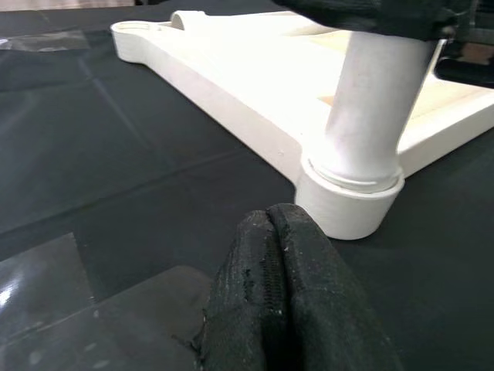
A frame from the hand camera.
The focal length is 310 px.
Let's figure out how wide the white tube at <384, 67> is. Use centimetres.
Looks like 3.3 cm.
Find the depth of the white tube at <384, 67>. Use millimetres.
Depth: 120 mm.
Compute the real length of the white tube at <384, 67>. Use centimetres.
I'd put the white tube at <384, 67> at 6.9 cm.
